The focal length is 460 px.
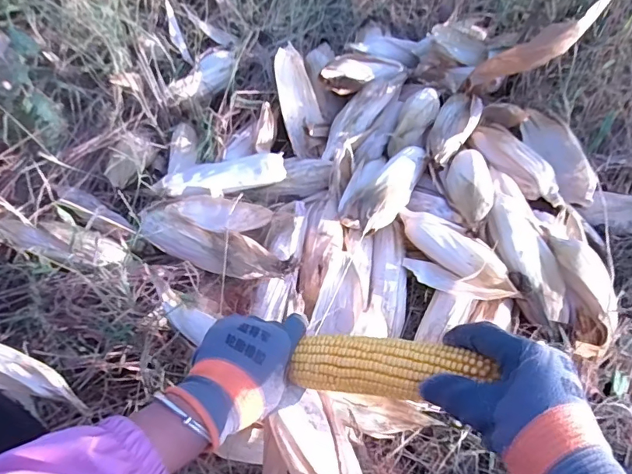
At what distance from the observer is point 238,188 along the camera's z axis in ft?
2.529

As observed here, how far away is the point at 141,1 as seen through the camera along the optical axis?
103.5 centimetres

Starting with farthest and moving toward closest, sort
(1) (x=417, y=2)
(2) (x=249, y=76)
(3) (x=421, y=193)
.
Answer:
(1) (x=417, y=2)
(2) (x=249, y=76)
(3) (x=421, y=193)

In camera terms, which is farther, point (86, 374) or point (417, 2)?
point (417, 2)

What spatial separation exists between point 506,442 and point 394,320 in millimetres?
430

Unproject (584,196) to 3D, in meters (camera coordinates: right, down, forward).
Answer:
(0.464, -0.071, 0.789)

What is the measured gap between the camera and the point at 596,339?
690 mm

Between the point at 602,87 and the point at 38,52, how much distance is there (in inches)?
42.73

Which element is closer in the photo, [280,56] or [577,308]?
[577,308]

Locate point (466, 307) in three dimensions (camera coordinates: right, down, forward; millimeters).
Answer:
(228, 107, 697)

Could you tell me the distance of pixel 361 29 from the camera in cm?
112.0

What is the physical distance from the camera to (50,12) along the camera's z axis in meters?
0.978

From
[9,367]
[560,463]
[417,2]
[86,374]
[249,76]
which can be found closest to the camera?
[560,463]

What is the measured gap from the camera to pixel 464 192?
74.4 centimetres

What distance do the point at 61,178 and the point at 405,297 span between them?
671 mm

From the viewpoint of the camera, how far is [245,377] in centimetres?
39.1

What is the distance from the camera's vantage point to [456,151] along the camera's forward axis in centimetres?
83.7

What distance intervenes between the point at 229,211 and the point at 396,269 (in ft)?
0.928

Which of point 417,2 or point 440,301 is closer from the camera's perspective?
point 440,301

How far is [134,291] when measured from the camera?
0.716 metres

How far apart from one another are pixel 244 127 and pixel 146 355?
1.655 ft

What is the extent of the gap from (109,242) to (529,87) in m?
0.840

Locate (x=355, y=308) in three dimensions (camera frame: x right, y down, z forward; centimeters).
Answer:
(5.8, 10.4, 67.3)
